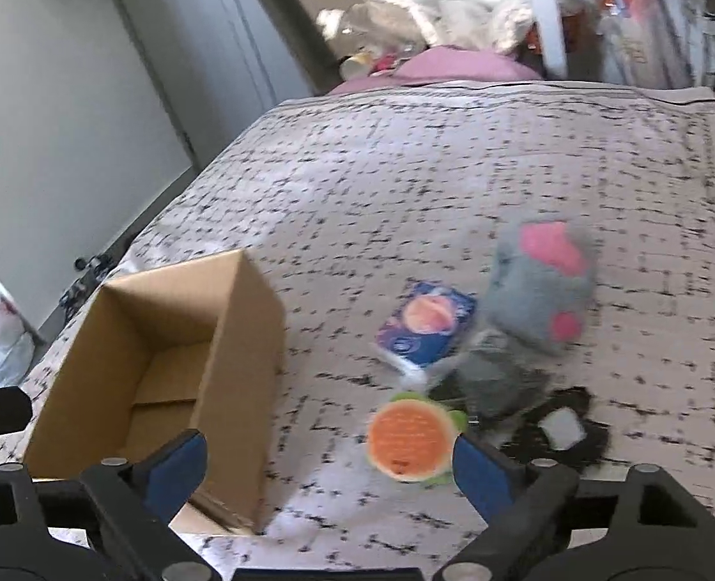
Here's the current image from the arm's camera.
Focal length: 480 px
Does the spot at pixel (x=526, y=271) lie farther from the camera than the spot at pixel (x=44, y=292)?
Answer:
No
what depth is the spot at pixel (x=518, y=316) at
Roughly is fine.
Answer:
The depth is 12 inches.
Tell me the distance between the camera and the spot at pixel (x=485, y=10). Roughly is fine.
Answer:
Roughly 36 inches.
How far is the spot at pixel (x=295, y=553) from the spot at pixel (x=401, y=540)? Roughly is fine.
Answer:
Roughly 3 inches in a straight line.
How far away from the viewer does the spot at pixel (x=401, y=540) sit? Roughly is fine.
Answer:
Approximately 10 inches.
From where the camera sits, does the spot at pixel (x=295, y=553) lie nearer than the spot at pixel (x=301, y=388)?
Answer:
Yes
